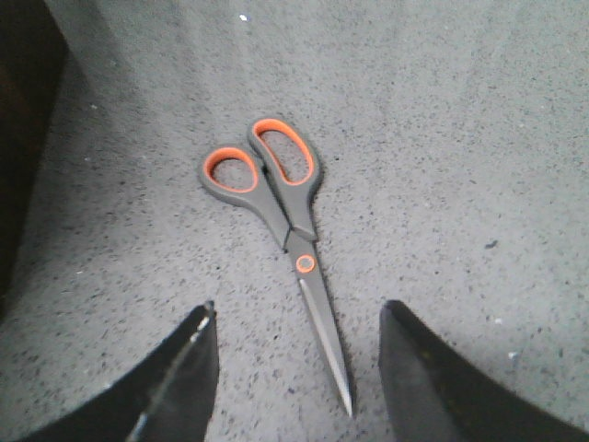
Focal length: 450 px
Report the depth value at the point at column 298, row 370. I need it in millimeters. 239 millimeters
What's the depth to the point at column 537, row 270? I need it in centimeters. 26.0 centimeters
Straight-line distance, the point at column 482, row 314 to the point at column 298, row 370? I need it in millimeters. 105 millimeters
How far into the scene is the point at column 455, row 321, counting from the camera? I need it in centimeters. 24.7 centimeters
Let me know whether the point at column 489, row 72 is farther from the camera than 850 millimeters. no
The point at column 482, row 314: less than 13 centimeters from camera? no
